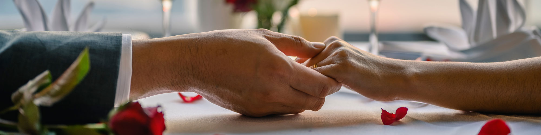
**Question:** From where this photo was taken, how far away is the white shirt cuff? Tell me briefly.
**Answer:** It's roughly 56.8 centimetres from the lens.

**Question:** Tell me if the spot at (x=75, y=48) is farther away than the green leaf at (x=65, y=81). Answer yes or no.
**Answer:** yes

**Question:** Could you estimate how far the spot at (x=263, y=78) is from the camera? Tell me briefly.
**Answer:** 60.7 centimetres from the camera.

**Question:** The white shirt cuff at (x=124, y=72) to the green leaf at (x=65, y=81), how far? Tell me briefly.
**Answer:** ~19.0 centimetres

